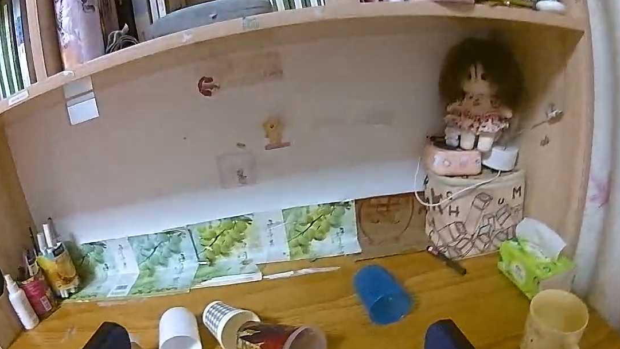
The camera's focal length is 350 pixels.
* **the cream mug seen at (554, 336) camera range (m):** 0.320
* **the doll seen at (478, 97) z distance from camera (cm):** 56.3
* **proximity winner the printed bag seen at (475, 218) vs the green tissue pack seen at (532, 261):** green tissue pack
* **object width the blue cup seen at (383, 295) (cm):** 7.0
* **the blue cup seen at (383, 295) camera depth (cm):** 51.0
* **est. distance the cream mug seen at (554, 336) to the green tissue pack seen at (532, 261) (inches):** 7.4
